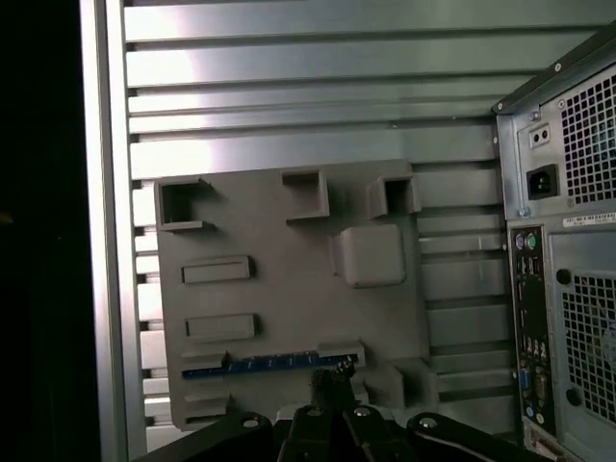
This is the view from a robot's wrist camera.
Input: At which pixel can you see the grey moulded tray, and how far away, in centimetres?
Output: (289, 289), 31.5 centimeters
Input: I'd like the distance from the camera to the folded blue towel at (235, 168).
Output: Can't see any folded blue towel
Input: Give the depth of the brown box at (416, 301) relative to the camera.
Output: Not visible
